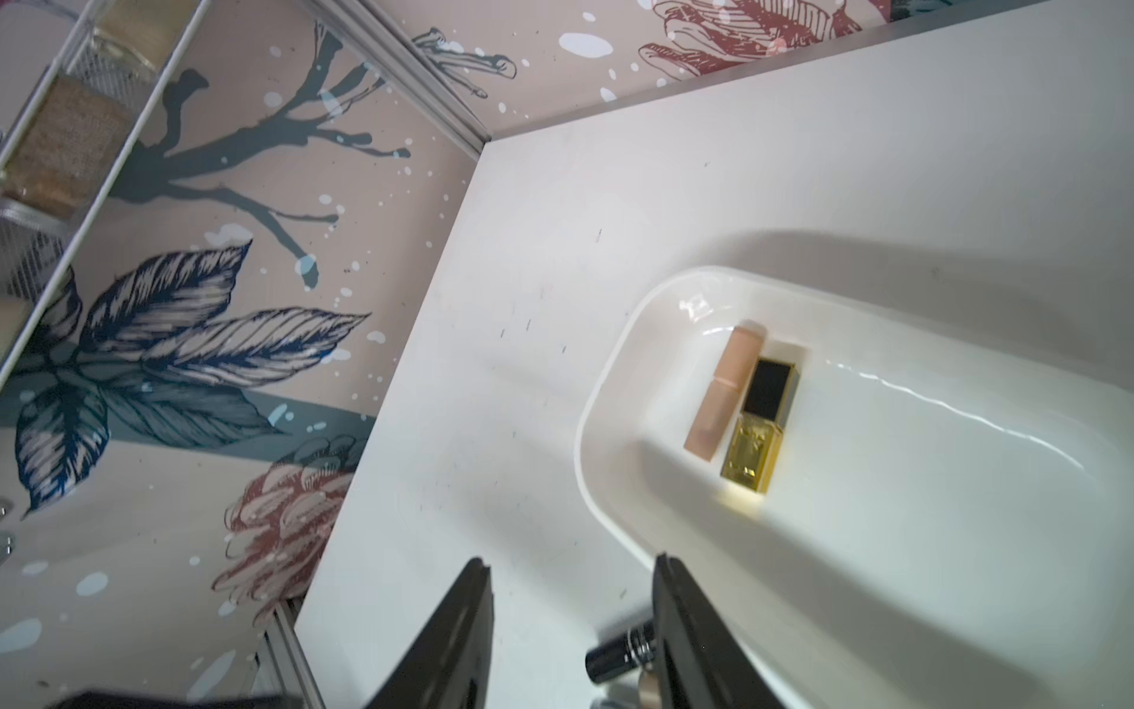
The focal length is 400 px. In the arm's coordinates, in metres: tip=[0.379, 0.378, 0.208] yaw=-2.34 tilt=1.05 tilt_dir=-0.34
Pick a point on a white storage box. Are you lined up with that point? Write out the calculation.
White storage box: pixel (662, 379)
Spot straight below the gripper: (761, 567)
Offset right in the picture ≈ -0.048 m
Offset up in the picture ≈ 0.121 m
Picture right, in the arm's axes = (cos(yaw), sin(yaw)) = (cos(-2.34), sin(-2.34)) = (-0.696, -0.718)
Picture up, in the arm's axes = (-sin(yaw), cos(yaw)) = (0.718, -0.696)
Move = offset right × picture right + offset up × picture up = -0.048 × (-0.696, -0.718) + 0.121 × (0.718, -0.696) = (0.120, -0.050) m
Target = tip + move = (0.379, 0.378) + (0.120, -0.050) = (0.499, 0.328) m
Distance to move = √(0.120² + (-0.050)²) = 0.130 m
Lined up (within 0.02 m)? 0.130 ≥ 0.02, so no
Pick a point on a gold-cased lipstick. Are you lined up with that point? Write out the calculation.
Gold-cased lipstick: pixel (758, 430)
Spot straight below the gripper: (761, 567)
Offset right in the picture ≈ 0.017 m
Offset up in the picture ≈ 0.069 m
Picture right, in the arm's axes = (cos(yaw), sin(yaw)) = (cos(-2.34), sin(-2.34)) = (-0.696, -0.718)
Picture up, in the arm's axes = (-sin(yaw), cos(yaw)) = (0.718, -0.696)
Move = offset right × picture right + offset up × picture up = 0.017 × (-0.696, -0.718) + 0.069 × (0.718, -0.696) = (0.038, -0.060) m
Target = tip + move = (0.379, 0.378) + (0.038, -0.060) = (0.417, 0.318) m
Distance to move = √(0.038² + (-0.060)²) = 0.071 m
Lined up (within 0.02 m)? 0.071 ≥ 0.02, so no
